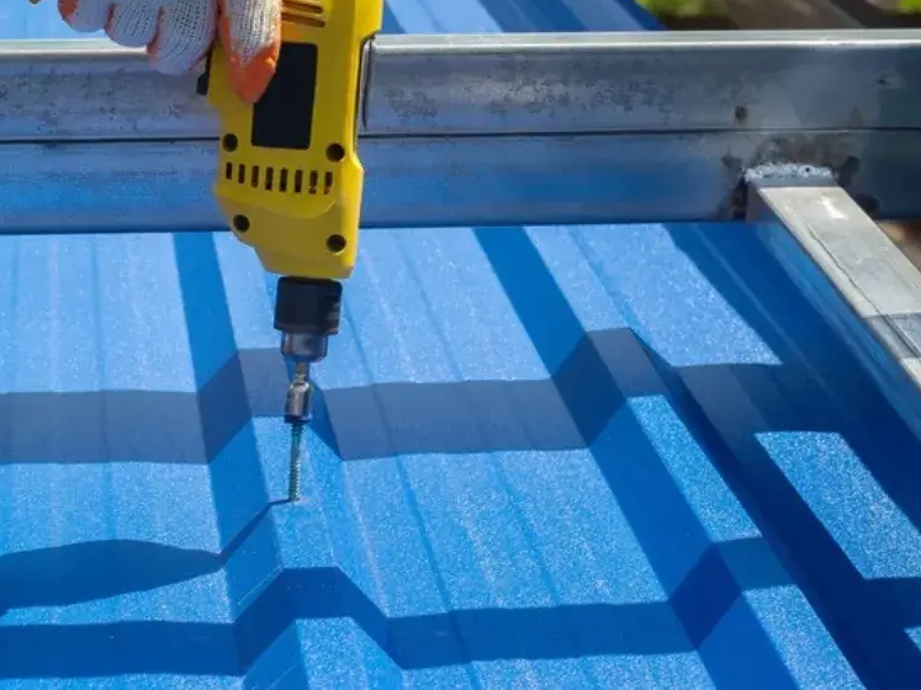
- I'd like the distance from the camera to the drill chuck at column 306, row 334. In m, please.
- 1.378 m.
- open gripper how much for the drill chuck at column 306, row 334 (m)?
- 0.031 m.
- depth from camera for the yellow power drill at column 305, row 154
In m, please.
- 1.321 m.
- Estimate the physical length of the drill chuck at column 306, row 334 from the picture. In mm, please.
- 77 mm.
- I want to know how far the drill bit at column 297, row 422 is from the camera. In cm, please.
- 137.7 cm.
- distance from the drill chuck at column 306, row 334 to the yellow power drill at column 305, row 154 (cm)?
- 11.2 cm.
